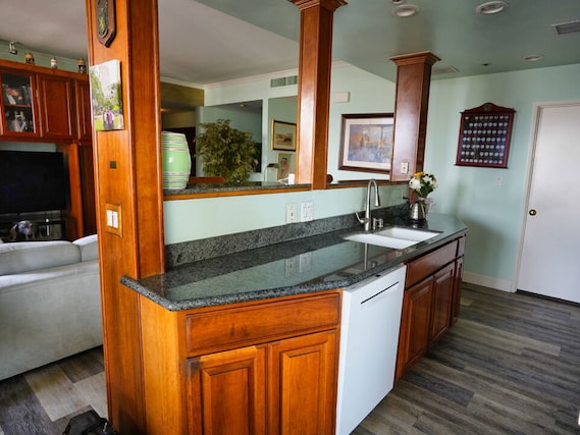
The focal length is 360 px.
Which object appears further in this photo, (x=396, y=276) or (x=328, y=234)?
(x=328, y=234)

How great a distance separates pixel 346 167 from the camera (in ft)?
16.1

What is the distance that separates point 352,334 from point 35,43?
17.1 ft

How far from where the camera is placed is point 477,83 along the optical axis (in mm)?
3888

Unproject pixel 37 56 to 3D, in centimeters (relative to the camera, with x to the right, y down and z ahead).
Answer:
(-340, -217, 495)

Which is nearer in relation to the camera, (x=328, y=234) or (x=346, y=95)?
(x=328, y=234)

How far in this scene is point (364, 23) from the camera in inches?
101

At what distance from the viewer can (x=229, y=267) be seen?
5.22ft

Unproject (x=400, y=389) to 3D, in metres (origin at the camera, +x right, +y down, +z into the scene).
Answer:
(0.69, 1.08, 2.23)

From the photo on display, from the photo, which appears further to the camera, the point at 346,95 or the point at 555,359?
the point at 346,95

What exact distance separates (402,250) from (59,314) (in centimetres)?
214

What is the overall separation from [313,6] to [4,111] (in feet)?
13.4

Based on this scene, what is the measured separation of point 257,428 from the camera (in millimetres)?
1432

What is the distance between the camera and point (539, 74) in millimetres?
3533

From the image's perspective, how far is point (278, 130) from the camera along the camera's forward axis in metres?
6.06

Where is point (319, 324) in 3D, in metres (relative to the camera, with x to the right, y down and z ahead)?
(0.12, 0.45, 1.50)

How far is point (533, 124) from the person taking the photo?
3609mm

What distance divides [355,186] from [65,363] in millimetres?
2299

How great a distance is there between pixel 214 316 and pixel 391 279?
37.8 inches

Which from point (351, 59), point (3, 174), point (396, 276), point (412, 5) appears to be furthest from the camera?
point (3, 174)

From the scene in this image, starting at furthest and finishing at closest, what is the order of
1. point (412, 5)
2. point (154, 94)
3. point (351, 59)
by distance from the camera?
point (351, 59) > point (412, 5) > point (154, 94)

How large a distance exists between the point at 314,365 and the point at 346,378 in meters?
0.20

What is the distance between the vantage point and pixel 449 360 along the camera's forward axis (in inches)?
101
